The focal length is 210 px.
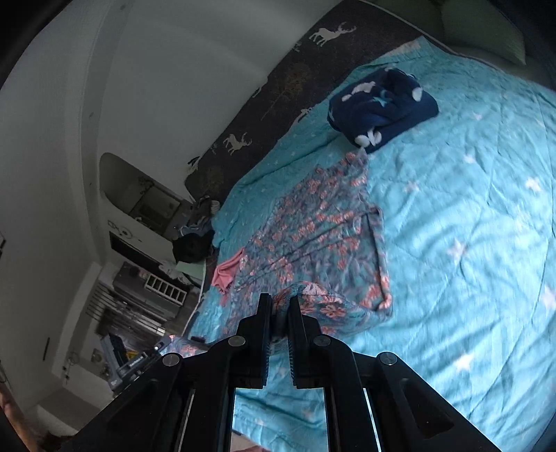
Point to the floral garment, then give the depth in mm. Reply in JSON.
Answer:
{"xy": [319, 236], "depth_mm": 359}

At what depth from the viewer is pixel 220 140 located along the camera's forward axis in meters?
1.40

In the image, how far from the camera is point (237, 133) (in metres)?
1.30

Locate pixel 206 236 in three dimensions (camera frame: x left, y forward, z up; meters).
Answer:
(0.509, 1.441, 0.053)

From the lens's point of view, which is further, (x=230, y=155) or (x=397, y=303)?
(x=230, y=155)

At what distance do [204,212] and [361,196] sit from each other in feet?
4.37

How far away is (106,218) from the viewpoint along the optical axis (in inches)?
104.72

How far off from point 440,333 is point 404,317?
0.144 feet

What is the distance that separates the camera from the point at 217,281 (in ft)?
2.18

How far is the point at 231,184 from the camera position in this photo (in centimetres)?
144.0

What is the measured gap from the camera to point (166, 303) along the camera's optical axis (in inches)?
148.13

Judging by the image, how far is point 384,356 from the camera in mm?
64

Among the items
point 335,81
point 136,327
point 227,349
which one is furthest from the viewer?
point 136,327

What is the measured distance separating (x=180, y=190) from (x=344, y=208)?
2069 mm

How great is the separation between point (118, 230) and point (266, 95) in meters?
3.27

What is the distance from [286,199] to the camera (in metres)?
0.60

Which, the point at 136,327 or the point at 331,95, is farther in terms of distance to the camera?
the point at 136,327

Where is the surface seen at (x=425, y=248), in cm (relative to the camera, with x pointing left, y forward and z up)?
(-15.7, 19.4, -0.5)
